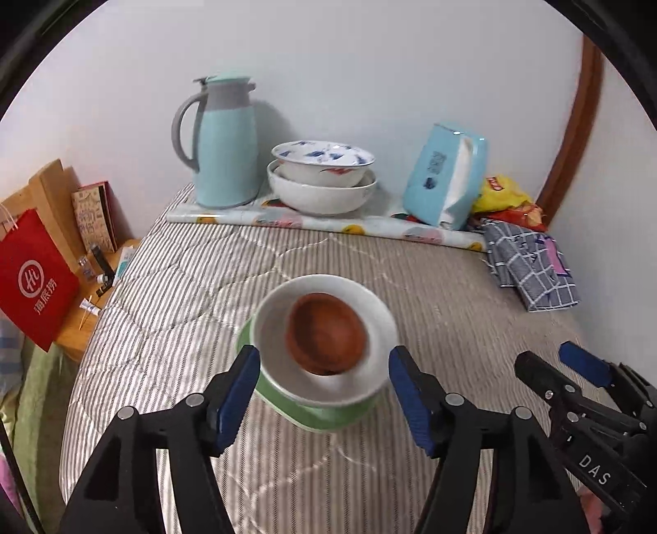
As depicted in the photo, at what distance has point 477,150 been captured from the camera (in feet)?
0.993

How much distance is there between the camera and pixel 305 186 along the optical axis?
344mm

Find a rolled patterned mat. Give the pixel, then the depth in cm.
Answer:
(329, 222), 39.7 cm

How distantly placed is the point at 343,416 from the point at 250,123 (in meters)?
0.441

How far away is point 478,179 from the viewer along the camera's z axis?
32.1 cm

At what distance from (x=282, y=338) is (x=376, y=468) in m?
0.154

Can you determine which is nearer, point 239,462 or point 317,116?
point 239,462

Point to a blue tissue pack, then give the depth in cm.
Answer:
(446, 177), 38.2 cm

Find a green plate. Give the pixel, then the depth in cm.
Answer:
[325,415], 19.2 cm

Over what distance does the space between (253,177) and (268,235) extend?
134 millimetres

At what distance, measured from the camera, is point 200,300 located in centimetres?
29.2

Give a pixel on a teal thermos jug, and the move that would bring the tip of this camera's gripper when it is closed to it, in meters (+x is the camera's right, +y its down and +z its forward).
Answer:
[222, 144], offset (-0.166, -0.264, 0.209)

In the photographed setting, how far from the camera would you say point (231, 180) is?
391 millimetres

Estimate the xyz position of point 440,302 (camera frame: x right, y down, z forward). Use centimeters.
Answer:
(16.7, 2.5, 33.6)

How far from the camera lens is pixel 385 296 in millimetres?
332

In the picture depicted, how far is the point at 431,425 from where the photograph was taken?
6.7 centimetres

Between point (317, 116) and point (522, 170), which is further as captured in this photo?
point (522, 170)

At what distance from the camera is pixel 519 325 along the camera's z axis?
32.5 centimetres

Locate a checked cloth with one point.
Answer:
(530, 263)

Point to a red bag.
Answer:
(33, 279)

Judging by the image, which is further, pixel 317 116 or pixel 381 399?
pixel 317 116

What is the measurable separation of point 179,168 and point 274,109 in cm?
26.2

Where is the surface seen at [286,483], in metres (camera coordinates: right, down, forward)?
(-0.034, 0.176, 0.172)
